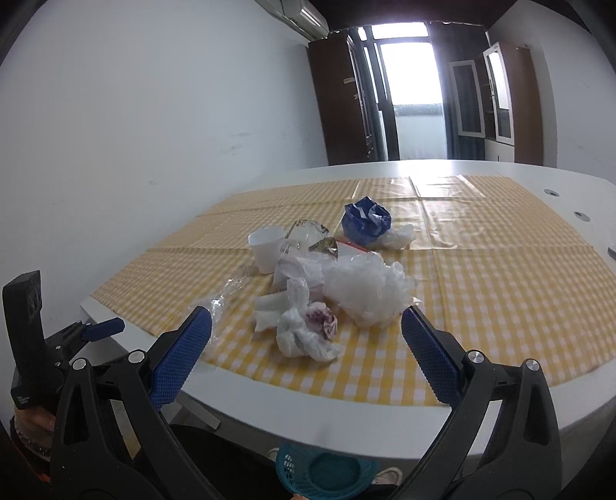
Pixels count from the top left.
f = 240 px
Operator: Quick one: depth of the blue plastic wrapper at column 366, row 219?
Robot: about 39.0 centimeters
Operator: For my lab report, what is the width of the blue plastic wrapper at column 366, row 219?
Robot: about 8.1 centimeters
Operator: how far the yellow checked cloth at column 505, row 275 from the blue plastic wrapper at column 366, row 219
Robot: about 24.8 centimeters
Operator: Find the distance between the yellow checked cloth at column 505, row 275 and the camera.
Robot: about 24.8 centimeters
